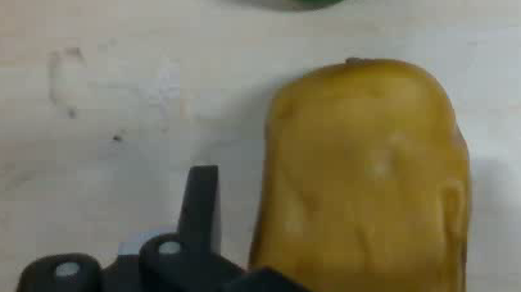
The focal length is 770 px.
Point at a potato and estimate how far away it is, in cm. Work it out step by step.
Pixel: (366, 174)
Edge pixels: (263, 179), (470, 192)
Apparent span = √((470 − 263)² + (192 − 179)²) = 207 px
True span ≈ 4.7 cm
Distance from the camera = focal length × true span ÷ apparent span = 770 × 4.7 ÷ 207 = 17.5 cm
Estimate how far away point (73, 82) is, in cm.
22.1
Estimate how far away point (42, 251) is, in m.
0.21
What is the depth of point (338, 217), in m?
0.17
